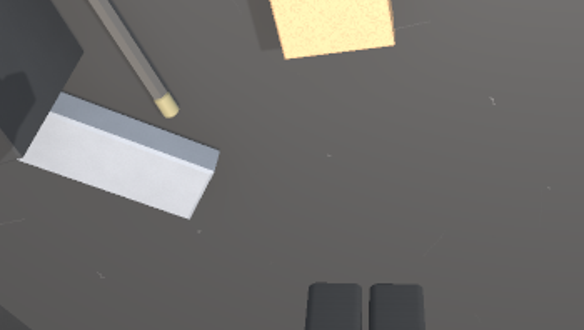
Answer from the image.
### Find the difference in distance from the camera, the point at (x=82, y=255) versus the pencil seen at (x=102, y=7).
10.8cm.

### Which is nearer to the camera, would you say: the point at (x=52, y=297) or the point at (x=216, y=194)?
The point at (x=216, y=194).

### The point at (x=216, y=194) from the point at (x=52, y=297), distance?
12.3cm.

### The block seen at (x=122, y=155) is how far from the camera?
35.8cm.

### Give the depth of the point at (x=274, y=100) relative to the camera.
35.2cm.

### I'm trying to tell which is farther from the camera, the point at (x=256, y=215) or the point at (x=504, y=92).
The point at (x=256, y=215).

